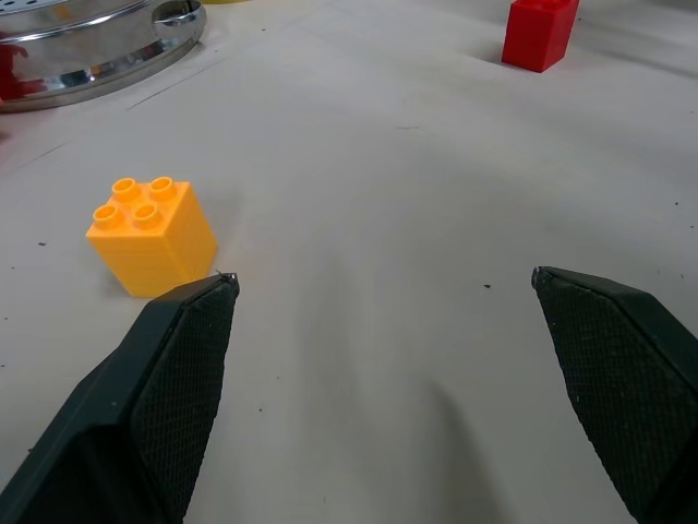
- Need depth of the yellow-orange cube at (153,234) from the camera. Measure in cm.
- Roughly 15 cm.
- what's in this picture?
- Two dark gripper fingers over a whitish surface with a yellow-orange toy brick, a red block and part of a shiny metal object with holes in its top.
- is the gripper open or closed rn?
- The gripper is open.
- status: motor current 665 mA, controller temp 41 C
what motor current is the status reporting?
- The motor current is 665 mA.
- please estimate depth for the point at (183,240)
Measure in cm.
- Roughly 17 cm.
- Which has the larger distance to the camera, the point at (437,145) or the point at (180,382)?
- The point at (437,145).
